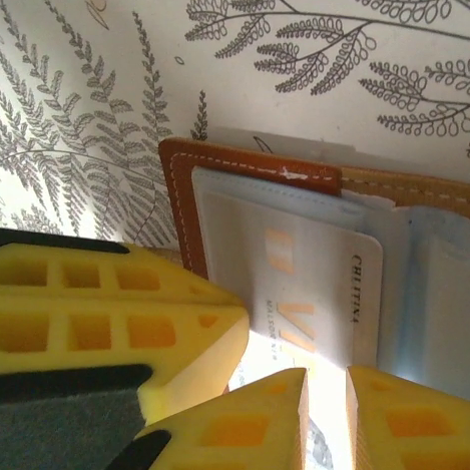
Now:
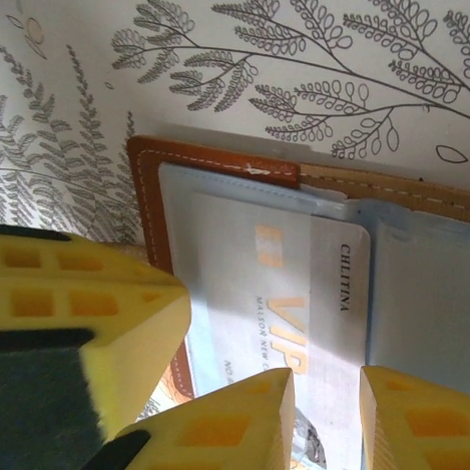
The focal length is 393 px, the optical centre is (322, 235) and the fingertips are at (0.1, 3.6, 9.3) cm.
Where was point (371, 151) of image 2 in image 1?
out of view
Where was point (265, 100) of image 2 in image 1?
[381, 82]
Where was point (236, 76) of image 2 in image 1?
[344, 50]
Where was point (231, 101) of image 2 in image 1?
[335, 82]
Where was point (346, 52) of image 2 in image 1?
out of view
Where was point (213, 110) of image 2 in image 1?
[309, 93]
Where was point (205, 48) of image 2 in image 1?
[307, 14]
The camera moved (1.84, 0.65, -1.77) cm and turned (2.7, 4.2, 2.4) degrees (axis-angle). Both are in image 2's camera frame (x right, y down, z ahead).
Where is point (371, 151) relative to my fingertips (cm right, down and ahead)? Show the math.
In image 1: out of view, so can't triangulate
Depth ≈ 8.7 cm
Right of the camera = (x − centre x) × depth / focal length = (371 − 322) × 8.7 / 393 = 1.1 cm
Down from the camera = (y − centre y) × depth / focal length = (151 − 235) × 8.7 / 393 = -1.9 cm
Offset = (right, down, depth) − fingertips = (1.1, -1.9, 8.7) − (0.1, 3.6, 9.3) = (1.0, -5.5, -0.6) cm
Between the fingers? no
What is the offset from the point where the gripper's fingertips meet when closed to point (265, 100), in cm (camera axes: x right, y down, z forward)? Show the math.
In image 1: (381, 82)
Lens distortion: small
Without the rotation = (381, 82) rotated by (-2.7, -4.2, -2.4) degrees = (345, 102)
Disparity in x = 345 − 265 = 80 px
Pixels from centre = 345 − 322 = 23 px
Depth = (focal length × move right − pixels from centre × move ahead) / disparity = (393 × 1.84 − 23 × (-1.77)) / 80 = (723.12 − (-40.71)) / 80 = 763.83 / 80 = 9.5 cm
Right of the camera = (x − centre x) × depth / focal length = (265 − 322) × 9.5 / 393 = -1.4 cm
Down from the camera = (y − centre y) × depth / focal length = (100 − 235) × 9.5 / 393 = -3.3 cm
Offset = (right, down, depth) − fingertips = (-1.4, -3.3, 9.5) − (0.1, 3.6, 9.3) = (-1.5, -6.9, 0.2) cm
Between the fingers? no
